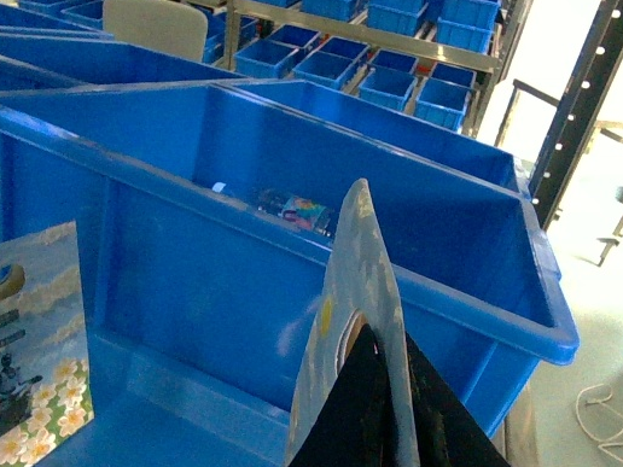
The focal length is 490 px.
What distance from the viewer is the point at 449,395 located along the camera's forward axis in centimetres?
7.4

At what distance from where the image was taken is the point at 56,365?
0.327 meters

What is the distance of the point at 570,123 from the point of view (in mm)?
674

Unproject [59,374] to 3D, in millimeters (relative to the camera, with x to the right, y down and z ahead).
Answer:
(-168, 95, 331)

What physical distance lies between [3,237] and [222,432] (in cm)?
24.2

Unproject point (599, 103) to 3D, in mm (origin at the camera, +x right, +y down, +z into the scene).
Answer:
(403, -182, 646)

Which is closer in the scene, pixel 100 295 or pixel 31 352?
pixel 31 352

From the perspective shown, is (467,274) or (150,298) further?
(467,274)

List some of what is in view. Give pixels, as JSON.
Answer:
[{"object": "thin pale patterned sheet", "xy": [354, 255]}]

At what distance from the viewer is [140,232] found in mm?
359

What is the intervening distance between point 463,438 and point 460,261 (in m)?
0.601

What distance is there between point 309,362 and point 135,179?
230 mm

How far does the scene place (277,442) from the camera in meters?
0.361

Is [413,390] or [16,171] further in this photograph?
[16,171]

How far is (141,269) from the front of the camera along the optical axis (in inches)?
14.64

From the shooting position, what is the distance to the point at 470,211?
61.7 cm

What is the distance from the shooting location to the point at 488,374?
302 millimetres

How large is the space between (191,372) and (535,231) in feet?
1.149
